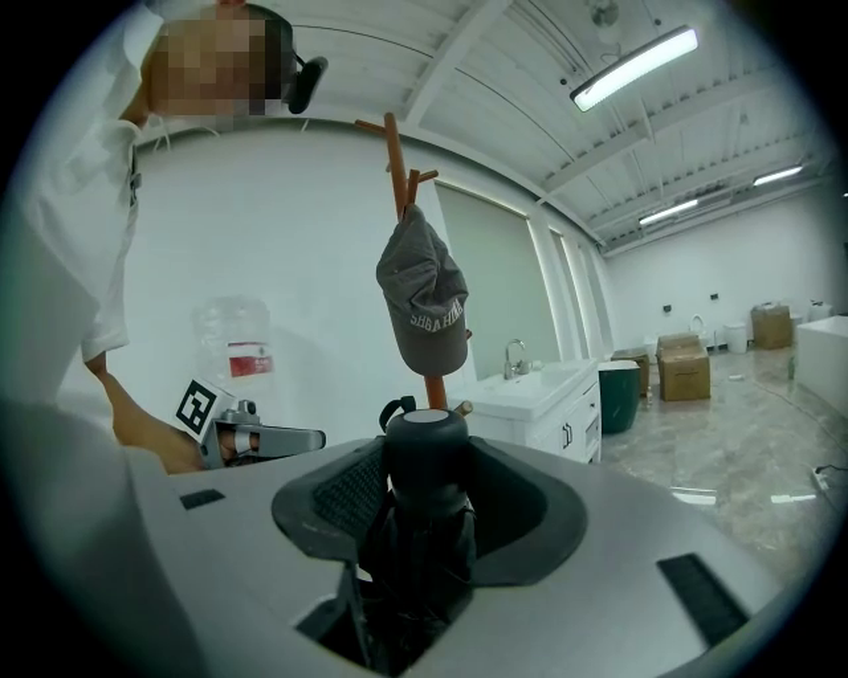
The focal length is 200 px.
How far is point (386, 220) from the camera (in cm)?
107.9
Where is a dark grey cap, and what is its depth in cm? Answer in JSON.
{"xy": [422, 284], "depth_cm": 24.5}
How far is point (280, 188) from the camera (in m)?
0.790
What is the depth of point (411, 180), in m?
0.293
